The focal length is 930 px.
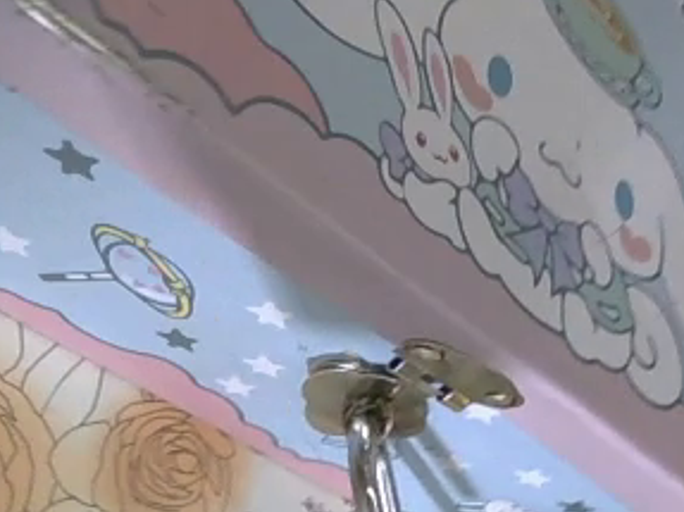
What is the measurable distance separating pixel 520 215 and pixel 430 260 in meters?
0.02

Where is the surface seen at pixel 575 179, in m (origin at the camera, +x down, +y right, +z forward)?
(-0.013, 0.039, 0.153)

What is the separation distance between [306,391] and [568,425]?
4.2 centimetres

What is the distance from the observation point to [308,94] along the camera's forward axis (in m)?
0.12

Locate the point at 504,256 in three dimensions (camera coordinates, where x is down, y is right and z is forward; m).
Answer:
(0.000, 0.024, 0.135)

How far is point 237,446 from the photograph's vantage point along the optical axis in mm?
185

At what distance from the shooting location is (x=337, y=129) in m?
0.12

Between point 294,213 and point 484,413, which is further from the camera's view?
point 484,413

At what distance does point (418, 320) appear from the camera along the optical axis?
12.5 centimetres

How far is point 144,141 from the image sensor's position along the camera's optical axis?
11.0 centimetres

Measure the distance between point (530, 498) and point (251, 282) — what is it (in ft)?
0.25

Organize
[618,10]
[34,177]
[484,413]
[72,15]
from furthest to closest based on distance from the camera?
[618,10] → [484,413] → [34,177] → [72,15]

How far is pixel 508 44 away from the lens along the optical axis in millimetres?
151

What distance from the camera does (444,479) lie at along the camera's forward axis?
0.18 metres

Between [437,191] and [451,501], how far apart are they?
0.08 m

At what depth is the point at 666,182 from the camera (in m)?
0.17

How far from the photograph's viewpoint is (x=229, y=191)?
11.3 cm

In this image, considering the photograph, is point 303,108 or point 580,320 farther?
point 580,320

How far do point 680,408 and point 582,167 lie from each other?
45 mm

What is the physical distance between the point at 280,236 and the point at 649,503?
85 millimetres

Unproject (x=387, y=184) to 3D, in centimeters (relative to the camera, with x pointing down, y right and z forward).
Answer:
(-0.9, 0.6, 12.3)

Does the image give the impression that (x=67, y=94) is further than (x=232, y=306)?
No

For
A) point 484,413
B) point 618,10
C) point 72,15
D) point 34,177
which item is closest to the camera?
point 72,15
